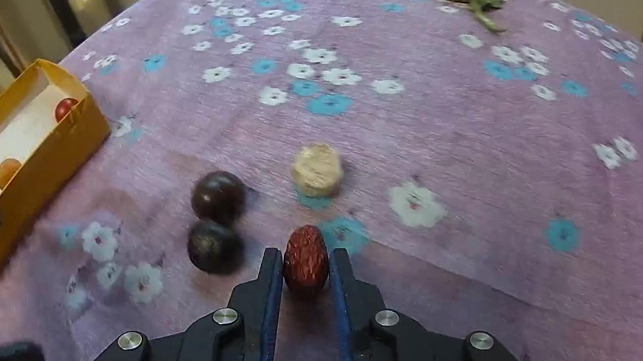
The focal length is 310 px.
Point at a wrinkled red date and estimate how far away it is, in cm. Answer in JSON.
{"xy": [305, 261], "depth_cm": 11.6}
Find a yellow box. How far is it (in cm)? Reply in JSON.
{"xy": [51, 147], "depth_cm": 17.4}
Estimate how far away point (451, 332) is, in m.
0.107
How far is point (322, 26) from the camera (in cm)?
26.3
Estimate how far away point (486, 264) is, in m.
0.121
